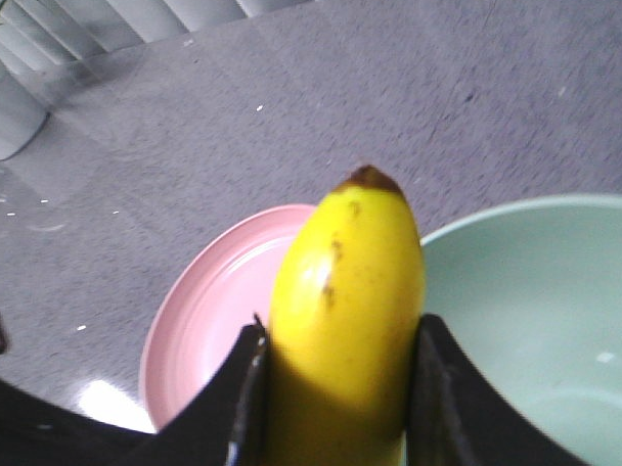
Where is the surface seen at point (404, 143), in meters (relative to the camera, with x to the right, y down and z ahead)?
(0.080, -0.076, 0.424)

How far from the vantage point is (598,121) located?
334 mm

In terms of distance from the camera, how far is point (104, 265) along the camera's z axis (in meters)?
0.577

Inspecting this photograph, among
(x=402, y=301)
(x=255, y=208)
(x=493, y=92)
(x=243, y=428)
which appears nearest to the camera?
(x=243, y=428)

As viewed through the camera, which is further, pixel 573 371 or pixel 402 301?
pixel 573 371

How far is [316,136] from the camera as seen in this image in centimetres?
50.1

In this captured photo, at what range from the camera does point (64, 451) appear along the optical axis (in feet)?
0.484

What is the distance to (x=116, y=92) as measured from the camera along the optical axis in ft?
3.045

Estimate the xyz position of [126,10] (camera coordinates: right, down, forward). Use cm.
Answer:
(-32.7, -39.4, 89.0)

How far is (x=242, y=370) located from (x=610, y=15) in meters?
0.425

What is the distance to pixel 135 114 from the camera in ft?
2.641

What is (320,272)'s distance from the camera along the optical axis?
100 millimetres

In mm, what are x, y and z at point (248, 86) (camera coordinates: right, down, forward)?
(-82, -192, 651)

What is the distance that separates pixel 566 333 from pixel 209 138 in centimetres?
48.4

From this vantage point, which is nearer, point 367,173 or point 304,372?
point 304,372

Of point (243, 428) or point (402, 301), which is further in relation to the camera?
point (402, 301)

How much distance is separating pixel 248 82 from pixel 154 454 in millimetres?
635

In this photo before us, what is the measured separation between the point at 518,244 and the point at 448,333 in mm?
142

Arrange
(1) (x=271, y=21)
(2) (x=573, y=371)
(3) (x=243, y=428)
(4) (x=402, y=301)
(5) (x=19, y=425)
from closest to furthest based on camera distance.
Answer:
(3) (x=243, y=428) → (4) (x=402, y=301) → (5) (x=19, y=425) → (2) (x=573, y=371) → (1) (x=271, y=21)

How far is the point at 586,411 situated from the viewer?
239mm

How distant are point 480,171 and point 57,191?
2.201 feet

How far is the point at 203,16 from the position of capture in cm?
81.5

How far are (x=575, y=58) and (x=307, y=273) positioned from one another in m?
0.368
